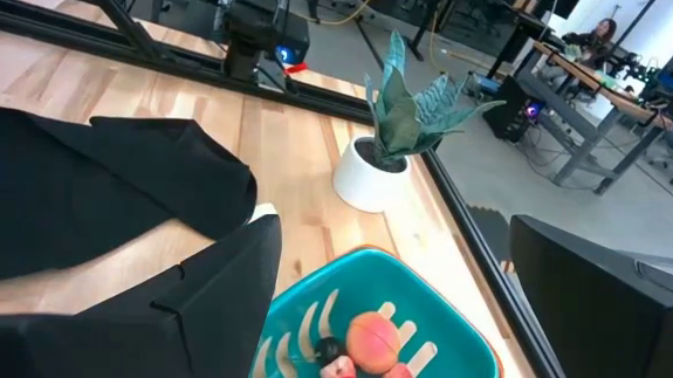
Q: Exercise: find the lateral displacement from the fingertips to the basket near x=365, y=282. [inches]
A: left by 0.6 in
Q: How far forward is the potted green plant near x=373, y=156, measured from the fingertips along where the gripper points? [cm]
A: 42.9 cm
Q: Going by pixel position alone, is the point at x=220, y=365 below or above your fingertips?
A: below
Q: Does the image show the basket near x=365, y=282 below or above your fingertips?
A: below
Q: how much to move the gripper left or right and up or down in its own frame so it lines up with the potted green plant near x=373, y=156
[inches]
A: left by 0.2 in, then down by 5.0 in
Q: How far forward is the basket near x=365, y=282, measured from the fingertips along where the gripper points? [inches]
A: 8.1 in
